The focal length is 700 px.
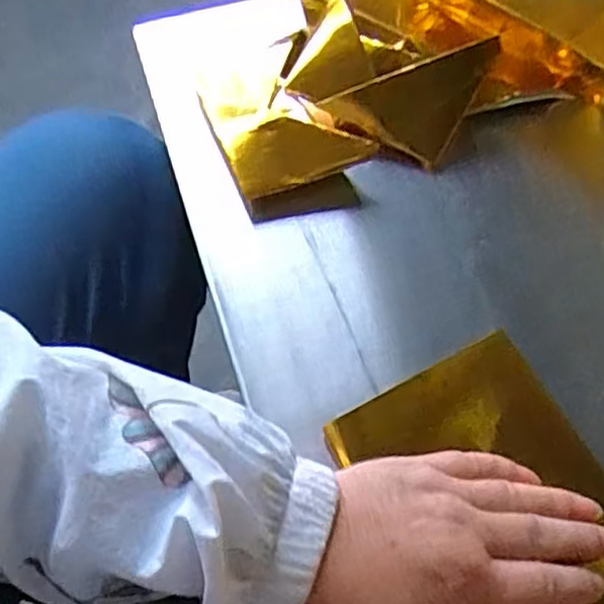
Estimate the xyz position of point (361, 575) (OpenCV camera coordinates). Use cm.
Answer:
(2.3, 10.5, 26.2)

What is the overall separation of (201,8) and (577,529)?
0.382m

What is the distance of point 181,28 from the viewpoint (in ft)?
1.539

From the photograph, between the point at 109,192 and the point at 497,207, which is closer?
the point at 497,207

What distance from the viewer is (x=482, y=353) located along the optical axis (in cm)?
34.8

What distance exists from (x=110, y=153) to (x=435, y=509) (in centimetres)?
29.4

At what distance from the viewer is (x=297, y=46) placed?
1.444 feet

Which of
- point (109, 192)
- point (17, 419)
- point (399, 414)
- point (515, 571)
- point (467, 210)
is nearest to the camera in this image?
point (17, 419)

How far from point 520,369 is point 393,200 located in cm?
11.6

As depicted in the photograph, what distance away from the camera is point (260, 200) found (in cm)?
39.1

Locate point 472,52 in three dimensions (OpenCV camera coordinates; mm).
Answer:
(96, -139, 401)

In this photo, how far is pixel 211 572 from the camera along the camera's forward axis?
24.6 cm

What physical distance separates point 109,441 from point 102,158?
9.38 inches

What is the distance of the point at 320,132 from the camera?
39.9 cm

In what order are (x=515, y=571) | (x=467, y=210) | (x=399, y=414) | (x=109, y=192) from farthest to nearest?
1. (x=109, y=192)
2. (x=467, y=210)
3. (x=399, y=414)
4. (x=515, y=571)

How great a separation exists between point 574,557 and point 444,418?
86 millimetres

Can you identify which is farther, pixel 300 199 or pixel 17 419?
pixel 300 199

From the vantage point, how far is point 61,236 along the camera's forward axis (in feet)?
1.513

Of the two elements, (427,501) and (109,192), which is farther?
(109,192)

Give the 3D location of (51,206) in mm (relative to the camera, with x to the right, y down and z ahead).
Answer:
(-153, -57, 451)

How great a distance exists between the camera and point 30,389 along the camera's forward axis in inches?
9.80

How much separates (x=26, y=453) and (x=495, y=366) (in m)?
0.218

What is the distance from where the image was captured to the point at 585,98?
42.6cm
